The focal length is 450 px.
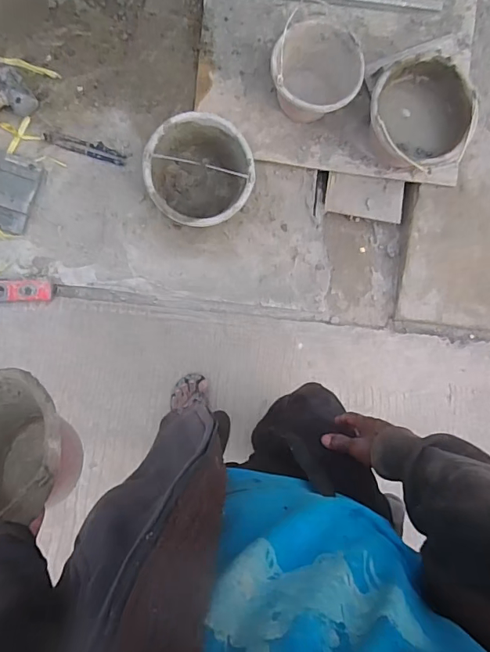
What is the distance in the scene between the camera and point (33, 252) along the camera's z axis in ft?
3.974

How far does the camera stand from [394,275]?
1379 mm

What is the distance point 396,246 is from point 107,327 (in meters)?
0.891

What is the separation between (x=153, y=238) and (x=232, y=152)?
32.4 cm

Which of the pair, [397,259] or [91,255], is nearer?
[91,255]

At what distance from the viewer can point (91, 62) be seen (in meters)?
1.264

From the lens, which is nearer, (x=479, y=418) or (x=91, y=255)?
(x=91, y=255)

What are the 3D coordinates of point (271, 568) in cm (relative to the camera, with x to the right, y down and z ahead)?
(1.8, 16.8, 31.1)

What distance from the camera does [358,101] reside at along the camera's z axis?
4.259 feet

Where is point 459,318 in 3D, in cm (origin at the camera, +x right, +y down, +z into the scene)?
(67.3, -2.3, 140.5)

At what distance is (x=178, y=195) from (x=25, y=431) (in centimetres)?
71.3

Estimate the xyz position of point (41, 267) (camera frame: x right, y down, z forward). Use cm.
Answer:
(-55.1, -15.8, 121.1)

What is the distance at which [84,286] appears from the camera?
1228 mm

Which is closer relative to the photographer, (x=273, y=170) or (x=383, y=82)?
(x=383, y=82)

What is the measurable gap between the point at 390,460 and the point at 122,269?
3.059ft

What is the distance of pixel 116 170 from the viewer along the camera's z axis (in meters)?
1.246

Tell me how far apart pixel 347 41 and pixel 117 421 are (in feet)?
3.927

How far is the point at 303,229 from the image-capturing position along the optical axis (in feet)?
4.398

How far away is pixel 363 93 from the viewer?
1309 mm

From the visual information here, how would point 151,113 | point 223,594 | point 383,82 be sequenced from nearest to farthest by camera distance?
1. point 223,594
2. point 383,82
3. point 151,113

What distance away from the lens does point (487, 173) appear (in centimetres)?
136.0

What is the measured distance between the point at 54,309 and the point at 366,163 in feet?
3.232

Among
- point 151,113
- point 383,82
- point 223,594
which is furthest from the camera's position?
point 151,113
